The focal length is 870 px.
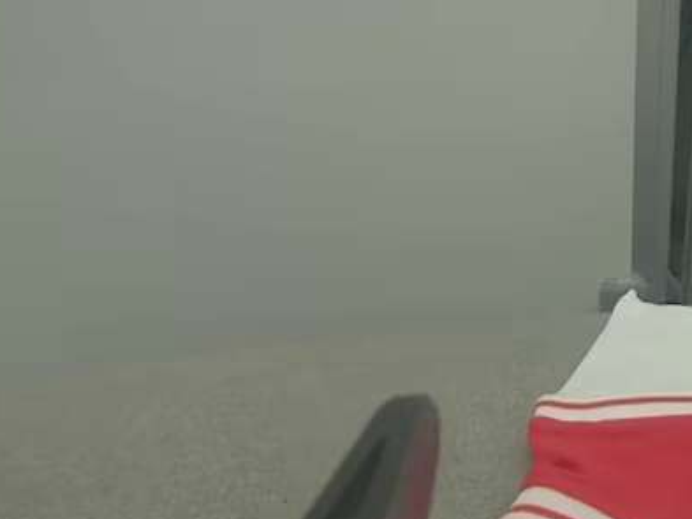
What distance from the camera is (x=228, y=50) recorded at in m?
0.622

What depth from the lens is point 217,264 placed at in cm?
70.2

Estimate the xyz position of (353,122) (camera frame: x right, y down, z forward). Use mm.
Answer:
(7, -94, 635)

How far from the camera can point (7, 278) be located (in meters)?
0.727

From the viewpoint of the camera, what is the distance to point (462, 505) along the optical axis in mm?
279

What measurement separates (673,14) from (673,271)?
215mm

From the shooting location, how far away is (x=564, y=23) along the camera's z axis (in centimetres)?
58.2

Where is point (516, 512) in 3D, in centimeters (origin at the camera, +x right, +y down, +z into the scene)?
(4.8, 7.4, 24.9)

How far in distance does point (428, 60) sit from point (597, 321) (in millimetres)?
279

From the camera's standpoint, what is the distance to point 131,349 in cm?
74.7

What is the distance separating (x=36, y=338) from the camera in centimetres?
75.1

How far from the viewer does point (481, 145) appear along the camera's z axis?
0.631 m

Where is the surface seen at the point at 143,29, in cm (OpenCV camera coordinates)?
(-12.2, -14.6, 62.3)

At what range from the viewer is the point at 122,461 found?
343 millimetres

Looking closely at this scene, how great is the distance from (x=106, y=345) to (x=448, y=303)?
259mm

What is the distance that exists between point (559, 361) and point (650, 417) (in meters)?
0.072

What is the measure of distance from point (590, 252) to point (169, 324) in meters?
0.326
